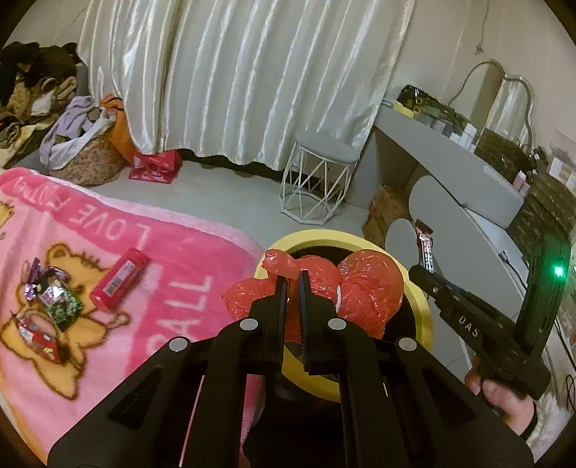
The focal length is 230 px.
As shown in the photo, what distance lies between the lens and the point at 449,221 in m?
0.532

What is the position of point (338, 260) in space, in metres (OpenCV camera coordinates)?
(0.086, 0.046, 0.378)

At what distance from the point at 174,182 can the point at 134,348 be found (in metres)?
1.272

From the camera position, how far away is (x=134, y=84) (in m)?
0.849

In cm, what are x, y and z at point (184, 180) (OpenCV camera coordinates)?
(-64.6, -32.9, 127.2)

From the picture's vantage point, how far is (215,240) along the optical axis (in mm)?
322

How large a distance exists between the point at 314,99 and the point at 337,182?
1.740ft

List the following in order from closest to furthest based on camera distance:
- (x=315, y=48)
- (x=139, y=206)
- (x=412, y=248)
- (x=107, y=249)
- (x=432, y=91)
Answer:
1. (x=107, y=249)
2. (x=139, y=206)
3. (x=412, y=248)
4. (x=315, y=48)
5. (x=432, y=91)

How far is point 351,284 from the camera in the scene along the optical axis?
137 millimetres

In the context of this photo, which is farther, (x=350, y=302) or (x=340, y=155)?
(x=340, y=155)

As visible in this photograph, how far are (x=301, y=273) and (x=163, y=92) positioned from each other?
4.624ft

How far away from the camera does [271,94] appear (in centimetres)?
107.6

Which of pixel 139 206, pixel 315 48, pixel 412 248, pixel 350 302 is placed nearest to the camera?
pixel 350 302

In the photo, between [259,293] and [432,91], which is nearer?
[259,293]

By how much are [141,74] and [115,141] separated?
42.0 cm

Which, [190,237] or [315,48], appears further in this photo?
[315,48]

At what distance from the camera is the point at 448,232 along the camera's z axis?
0.530m

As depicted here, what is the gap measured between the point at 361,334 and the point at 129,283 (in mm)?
260

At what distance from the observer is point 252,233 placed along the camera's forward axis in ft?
3.637

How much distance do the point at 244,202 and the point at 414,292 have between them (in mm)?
1091

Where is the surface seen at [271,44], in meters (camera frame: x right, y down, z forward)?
(-0.088, -0.988, 0.872)

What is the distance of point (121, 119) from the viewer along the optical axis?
90.7 centimetres

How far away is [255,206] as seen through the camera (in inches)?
49.80
